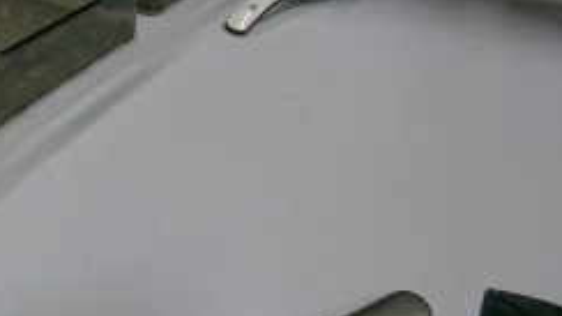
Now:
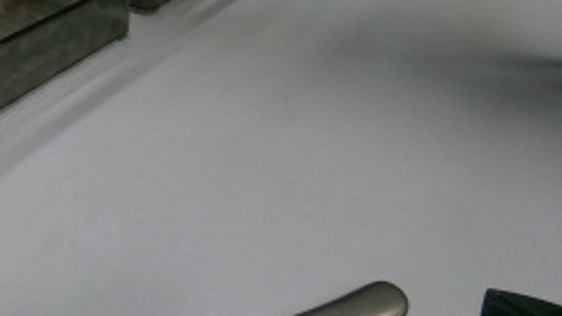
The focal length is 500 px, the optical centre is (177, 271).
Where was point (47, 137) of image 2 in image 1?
[55, 145]
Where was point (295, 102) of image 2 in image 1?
[309, 102]
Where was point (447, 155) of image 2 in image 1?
[467, 154]
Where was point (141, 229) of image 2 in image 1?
[154, 241]
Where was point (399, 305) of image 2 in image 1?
out of view
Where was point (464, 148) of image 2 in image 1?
[484, 146]
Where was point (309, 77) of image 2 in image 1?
[322, 75]
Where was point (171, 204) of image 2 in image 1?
[184, 213]
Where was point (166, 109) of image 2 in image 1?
[177, 113]
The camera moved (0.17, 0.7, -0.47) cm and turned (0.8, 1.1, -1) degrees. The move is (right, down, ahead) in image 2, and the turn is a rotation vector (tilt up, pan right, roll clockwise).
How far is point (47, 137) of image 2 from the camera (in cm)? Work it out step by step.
Match in image 1: (55, 145)
Lens distortion: small
With the camera's turn undone = (55, 145) rotated by (-0.8, -1.1, 1) degrees = (47, 150)
Parallax in y = 150 - 137 = 13 px
Pixels from centre = 150 - 271 = -121 px
Depth = (focal length * move down - pixels from centre * move ahead) / parallax = (500 * 0.7 - (-121) * (-0.47)) / 13 = (350 - 56.87) / 13 = 293.13 / 13 = 22.5 cm
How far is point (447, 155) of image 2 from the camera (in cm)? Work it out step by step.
Match in image 1: (467, 154)
Lens distortion: small
With the camera's turn undone = (467, 154) rotated by (-0.8, -1.1, 1) degrees = (455, 167)
Parallax in y = 167 - 155 = 12 px
Pixels from centre = 167 - 271 = -104 px
Depth = (focal length * move down - pixels from centre * move ahead) / parallax = (500 * 0.7 - (-104) * (-0.47)) / 12 = (350 - 48.88) / 12 = 301.12 / 12 = 25.1 cm
